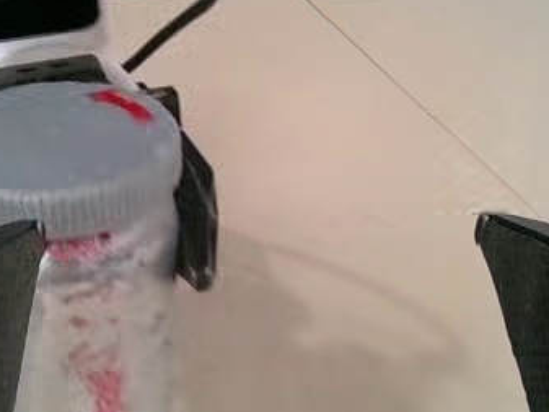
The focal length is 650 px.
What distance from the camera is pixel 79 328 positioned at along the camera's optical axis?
0.122m

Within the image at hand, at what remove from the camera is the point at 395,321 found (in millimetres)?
321

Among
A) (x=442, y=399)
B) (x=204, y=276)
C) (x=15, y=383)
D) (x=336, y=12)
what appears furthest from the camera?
(x=336, y=12)

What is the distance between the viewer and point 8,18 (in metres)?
0.173

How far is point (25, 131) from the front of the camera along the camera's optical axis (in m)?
0.125

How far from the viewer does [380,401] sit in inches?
11.24

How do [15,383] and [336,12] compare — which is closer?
[15,383]

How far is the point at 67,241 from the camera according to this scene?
4.41 inches

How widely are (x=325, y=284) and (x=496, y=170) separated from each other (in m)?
0.161

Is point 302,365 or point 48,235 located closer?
point 48,235

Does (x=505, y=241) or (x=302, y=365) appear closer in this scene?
(x=505, y=241)

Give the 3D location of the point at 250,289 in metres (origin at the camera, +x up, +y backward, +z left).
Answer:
(-0.042, -0.334, 0.014)

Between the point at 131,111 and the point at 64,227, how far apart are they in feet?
0.115

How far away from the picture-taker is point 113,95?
0.460 ft

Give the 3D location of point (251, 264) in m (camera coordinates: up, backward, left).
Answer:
(-0.031, -0.348, 0.013)

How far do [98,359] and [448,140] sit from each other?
372 millimetres

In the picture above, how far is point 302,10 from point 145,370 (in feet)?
1.803

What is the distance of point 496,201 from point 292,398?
0.634 feet

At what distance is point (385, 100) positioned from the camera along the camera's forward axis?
500mm

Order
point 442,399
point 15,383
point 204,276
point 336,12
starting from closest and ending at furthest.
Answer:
1. point 15,383
2. point 204,276
3. point 442,399
4. point 336,12

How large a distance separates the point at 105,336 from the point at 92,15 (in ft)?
0.336

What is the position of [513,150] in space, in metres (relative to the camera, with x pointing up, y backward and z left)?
(0.038, -0.450, -0.161)

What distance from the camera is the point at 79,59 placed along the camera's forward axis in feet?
0.618
